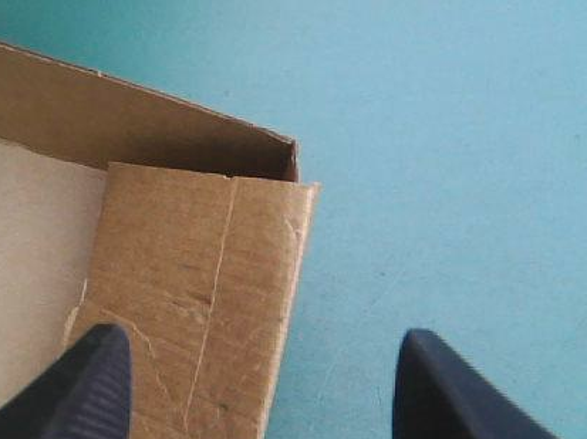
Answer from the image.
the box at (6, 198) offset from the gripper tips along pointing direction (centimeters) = 18
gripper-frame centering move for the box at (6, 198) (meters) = left: 0.11 / down: 0.04
